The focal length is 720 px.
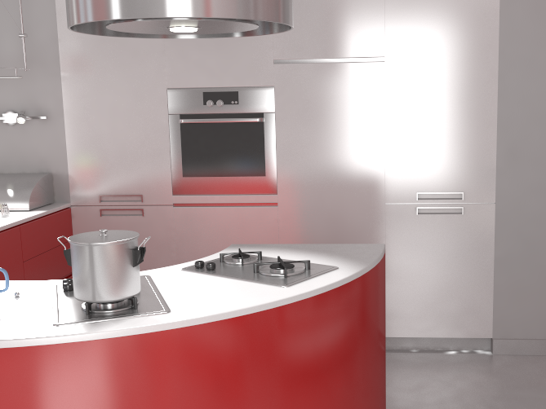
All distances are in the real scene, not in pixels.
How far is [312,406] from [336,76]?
2172mm

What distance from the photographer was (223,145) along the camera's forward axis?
4059 mm

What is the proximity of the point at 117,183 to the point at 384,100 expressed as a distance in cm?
158

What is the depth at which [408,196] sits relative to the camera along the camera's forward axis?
3.95 meters

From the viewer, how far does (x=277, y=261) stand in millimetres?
2461

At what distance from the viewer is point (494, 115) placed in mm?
3818

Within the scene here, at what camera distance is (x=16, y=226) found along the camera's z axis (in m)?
3.65

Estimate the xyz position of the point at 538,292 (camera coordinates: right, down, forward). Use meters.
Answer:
(1.47, 0.49, 3.92)

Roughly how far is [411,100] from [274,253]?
1589 millimetres

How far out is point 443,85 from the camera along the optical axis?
3.84m

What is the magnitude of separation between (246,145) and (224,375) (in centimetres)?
221

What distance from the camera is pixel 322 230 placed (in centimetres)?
405

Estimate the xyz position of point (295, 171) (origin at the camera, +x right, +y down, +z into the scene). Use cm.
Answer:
(12, -18, 402)

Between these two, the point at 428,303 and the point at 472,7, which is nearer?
the point at 472,7

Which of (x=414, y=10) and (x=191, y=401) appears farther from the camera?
(x=414, y=10)

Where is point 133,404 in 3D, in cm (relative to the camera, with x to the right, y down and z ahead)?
(-36, 52, 188)

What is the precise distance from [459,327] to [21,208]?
248 cm

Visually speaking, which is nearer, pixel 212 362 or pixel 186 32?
pixel 212 362

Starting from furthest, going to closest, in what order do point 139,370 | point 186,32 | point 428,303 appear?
1. point 428,303
2. point 186,32
3. point 139,370

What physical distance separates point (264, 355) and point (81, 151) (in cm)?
249

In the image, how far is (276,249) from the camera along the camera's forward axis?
2753 millimetres

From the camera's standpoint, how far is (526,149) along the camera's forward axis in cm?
382

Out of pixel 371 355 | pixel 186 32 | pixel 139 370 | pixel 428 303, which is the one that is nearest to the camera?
pixel 139 370
